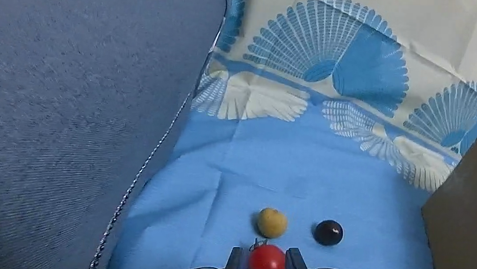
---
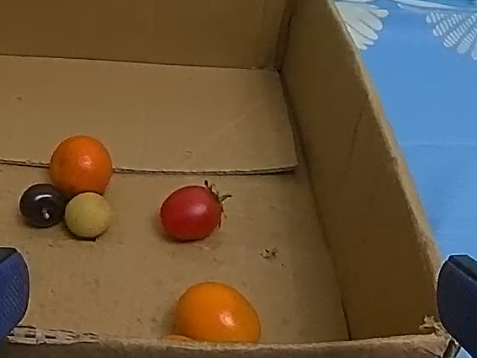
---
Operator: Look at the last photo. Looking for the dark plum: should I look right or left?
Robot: left
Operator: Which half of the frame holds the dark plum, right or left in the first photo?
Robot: right
